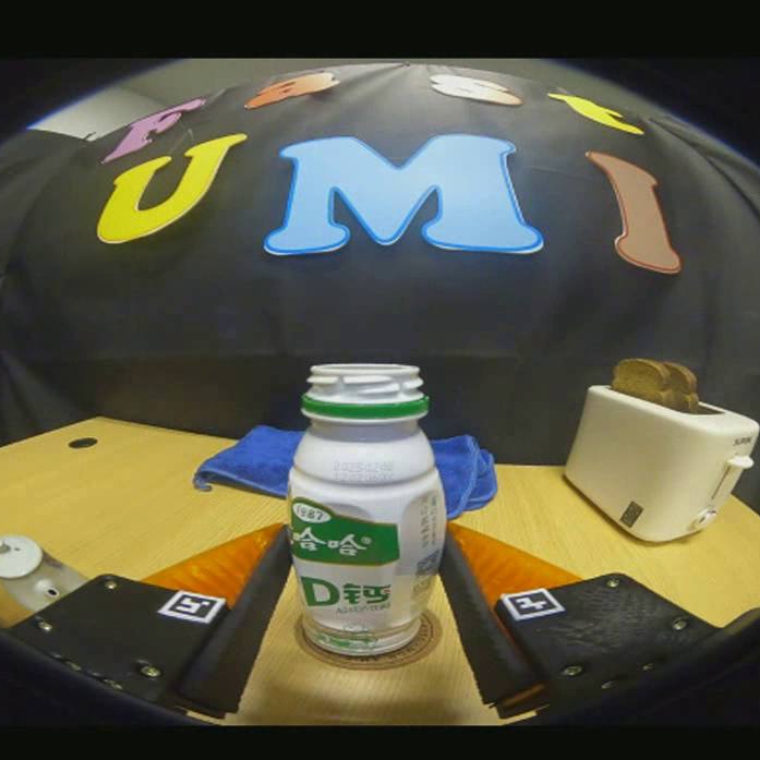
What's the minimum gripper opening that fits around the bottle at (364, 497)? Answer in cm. 5.5 centimetres
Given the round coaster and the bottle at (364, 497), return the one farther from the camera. The round coaster
